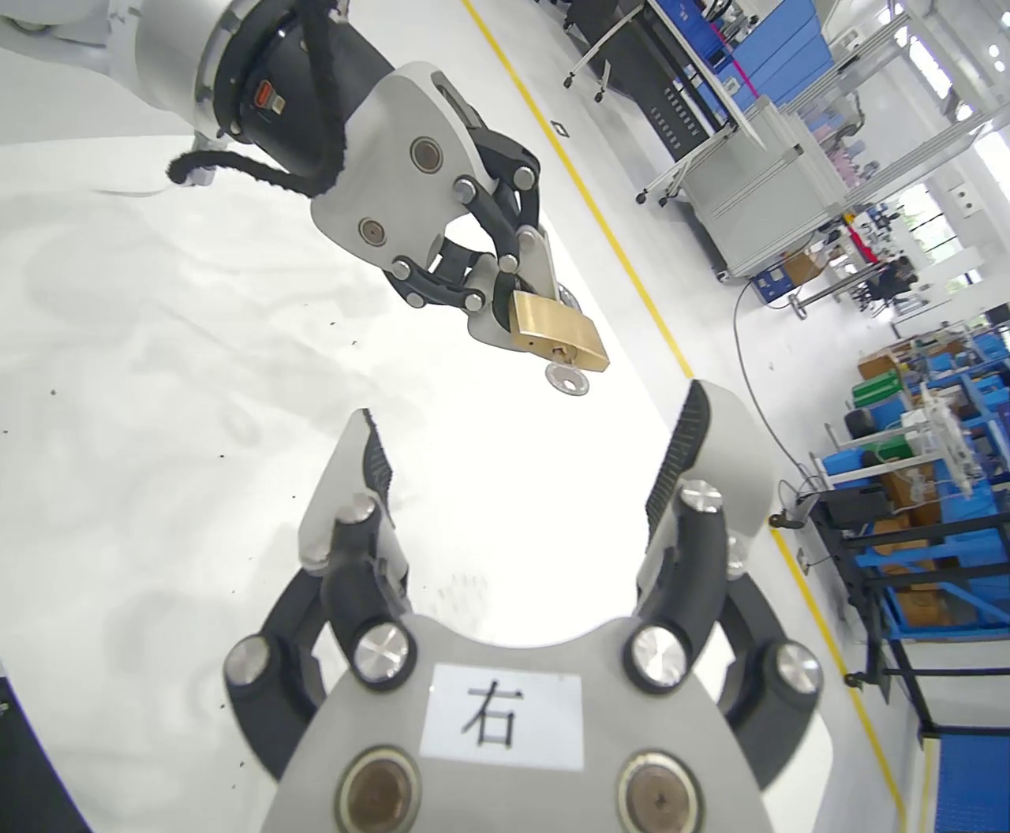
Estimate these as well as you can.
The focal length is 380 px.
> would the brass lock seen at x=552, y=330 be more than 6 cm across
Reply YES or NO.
NO
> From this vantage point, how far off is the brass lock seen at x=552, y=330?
16.3 cm
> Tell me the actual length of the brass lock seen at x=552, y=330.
4.3 cm
